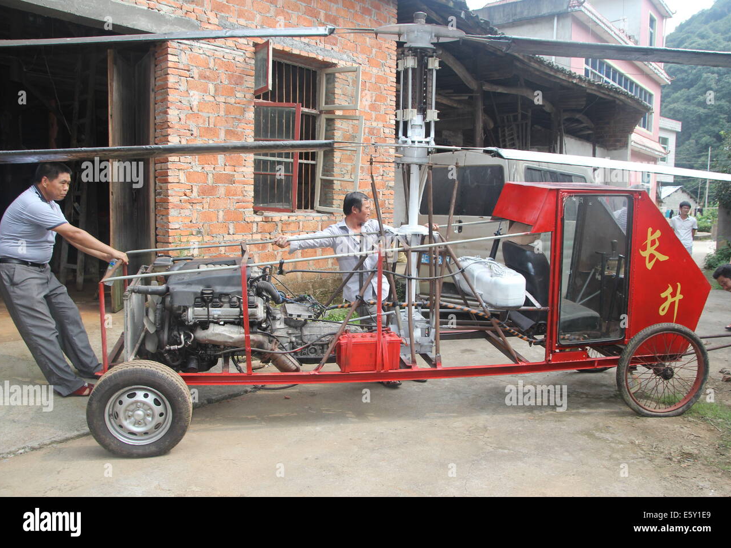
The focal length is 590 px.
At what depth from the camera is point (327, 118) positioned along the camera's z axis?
27.9 ft

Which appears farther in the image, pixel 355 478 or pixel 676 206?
pixel 676 206

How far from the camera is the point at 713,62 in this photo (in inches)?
215

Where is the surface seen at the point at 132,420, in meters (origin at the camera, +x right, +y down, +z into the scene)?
(-1.45, 0.91, 3.68)

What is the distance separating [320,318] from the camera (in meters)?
4.70

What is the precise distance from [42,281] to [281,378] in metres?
2.17

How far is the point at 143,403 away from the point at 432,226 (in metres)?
2.35

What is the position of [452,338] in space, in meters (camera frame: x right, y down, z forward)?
(0.70, 0.52, 4.79)

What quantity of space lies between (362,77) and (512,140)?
696 centimetres

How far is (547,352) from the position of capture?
175 inches

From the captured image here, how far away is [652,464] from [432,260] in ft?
6.44

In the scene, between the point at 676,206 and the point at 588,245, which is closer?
the point at 588,245

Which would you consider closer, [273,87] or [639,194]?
[639,194]

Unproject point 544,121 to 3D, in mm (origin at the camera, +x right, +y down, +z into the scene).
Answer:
(4912, -4180, 16269)

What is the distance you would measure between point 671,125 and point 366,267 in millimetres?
34666

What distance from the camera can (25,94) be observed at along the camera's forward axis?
33.6 ft

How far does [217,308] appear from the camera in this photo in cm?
408

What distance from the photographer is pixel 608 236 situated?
469 centimetres

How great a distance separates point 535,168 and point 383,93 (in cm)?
270

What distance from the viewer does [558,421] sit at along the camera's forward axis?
14.9 feet

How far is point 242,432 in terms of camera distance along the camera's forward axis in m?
4.18

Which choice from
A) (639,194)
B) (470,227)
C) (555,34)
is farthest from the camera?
(555,34)

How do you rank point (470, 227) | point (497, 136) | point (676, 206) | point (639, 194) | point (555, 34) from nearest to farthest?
point (639, 194)
point (470, 227)
point (497, 136)
point (555, 34)
point (676, 206)
